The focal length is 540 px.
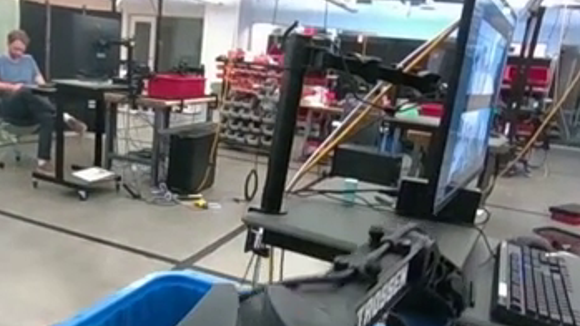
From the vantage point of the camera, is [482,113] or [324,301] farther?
[482,113]

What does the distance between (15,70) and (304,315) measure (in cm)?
518.7

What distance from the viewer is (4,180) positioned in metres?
4.471

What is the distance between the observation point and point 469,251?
114.6 cm

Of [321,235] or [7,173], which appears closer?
[321,235]

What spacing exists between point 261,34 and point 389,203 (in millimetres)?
4434

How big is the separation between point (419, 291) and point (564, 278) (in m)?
0.863

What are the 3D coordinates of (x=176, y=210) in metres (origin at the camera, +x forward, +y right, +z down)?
(4.289, -0.925, 0.384)

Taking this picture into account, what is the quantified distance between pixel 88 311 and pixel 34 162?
5.049 m

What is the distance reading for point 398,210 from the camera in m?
1.365

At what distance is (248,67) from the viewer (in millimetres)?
5250

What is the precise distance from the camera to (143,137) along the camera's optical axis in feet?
17.190

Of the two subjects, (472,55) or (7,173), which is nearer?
(472,55)

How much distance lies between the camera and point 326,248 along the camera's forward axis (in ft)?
3.670

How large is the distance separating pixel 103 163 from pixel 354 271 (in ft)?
15.399

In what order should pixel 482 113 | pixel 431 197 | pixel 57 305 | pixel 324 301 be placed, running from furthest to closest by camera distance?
1. pixel 57 305
2. pixel 482 113
3. pixel 431 197
4. pixel 324 301

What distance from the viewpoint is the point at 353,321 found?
1.072ft

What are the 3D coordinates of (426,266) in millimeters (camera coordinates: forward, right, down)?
(456, 109, 86)

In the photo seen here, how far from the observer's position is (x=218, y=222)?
414.1 centimetres

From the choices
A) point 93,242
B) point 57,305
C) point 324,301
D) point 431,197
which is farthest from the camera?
point 93,242

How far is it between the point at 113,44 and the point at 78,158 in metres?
1.103

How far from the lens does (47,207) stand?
3977 millimetres

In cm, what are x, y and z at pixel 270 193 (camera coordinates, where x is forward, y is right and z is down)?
(122.0, -4.9, 7.0)
